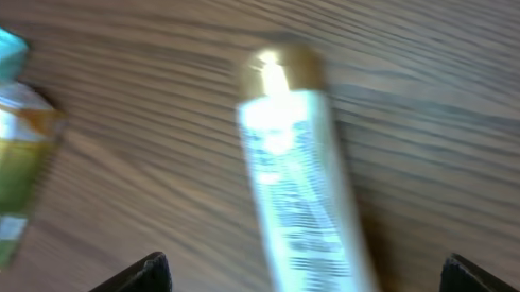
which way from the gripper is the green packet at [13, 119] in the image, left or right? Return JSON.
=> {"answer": "left"}
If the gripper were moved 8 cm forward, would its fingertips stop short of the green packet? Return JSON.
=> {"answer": true}
